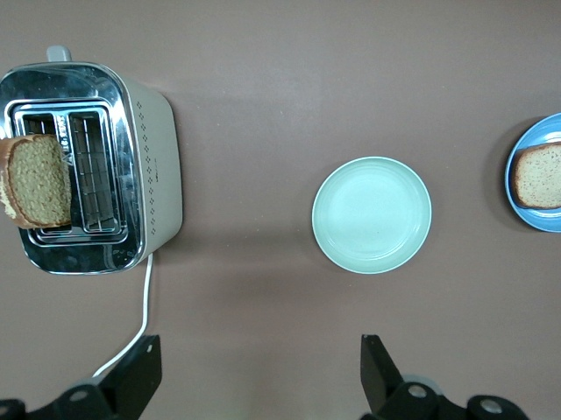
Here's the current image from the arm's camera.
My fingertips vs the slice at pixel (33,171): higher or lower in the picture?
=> Lower.
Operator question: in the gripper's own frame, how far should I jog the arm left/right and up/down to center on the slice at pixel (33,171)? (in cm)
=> Left by 26.7 cm, then up by 9.1 cm.
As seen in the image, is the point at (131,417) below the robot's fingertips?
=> Yes.
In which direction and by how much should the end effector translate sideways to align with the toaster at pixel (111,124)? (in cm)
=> Left by 18.5 cm.
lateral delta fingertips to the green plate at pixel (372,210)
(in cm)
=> Right by 16.2 cm.
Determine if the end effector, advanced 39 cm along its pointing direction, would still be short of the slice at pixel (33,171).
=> No.
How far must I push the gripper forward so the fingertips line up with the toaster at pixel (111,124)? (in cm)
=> Approximately 23.2 cm.
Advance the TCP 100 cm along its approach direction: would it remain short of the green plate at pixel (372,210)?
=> No.
